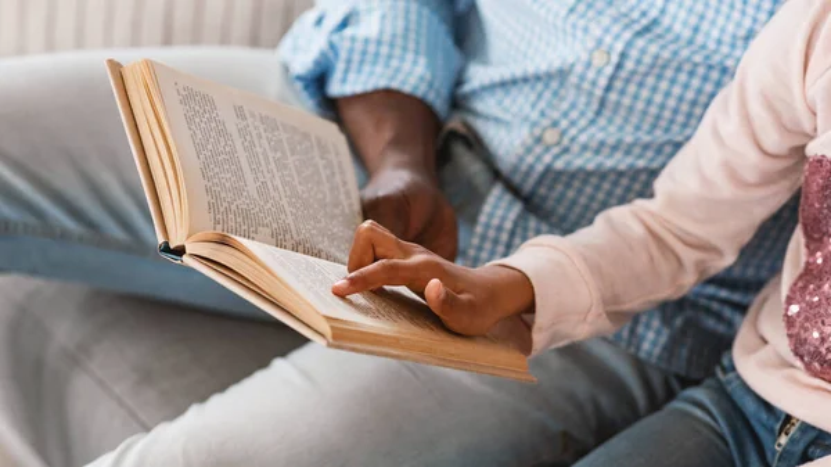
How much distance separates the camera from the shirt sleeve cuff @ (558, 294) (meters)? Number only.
0.781
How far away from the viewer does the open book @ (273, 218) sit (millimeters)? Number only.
729
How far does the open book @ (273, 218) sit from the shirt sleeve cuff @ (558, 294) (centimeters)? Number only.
16.6
